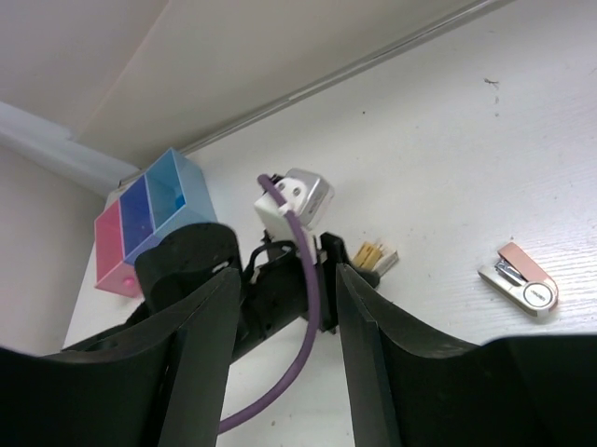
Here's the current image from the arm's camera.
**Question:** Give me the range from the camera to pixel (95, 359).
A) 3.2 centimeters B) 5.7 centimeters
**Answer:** B

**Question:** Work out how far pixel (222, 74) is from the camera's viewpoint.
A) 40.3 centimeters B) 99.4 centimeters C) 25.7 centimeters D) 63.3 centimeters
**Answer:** D

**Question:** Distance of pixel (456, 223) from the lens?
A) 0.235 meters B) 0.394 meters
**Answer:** B

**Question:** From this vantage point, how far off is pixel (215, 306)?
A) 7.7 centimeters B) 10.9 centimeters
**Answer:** B

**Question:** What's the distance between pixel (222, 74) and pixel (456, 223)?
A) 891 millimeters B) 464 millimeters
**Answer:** B

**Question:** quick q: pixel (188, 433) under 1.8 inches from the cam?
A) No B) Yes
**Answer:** A

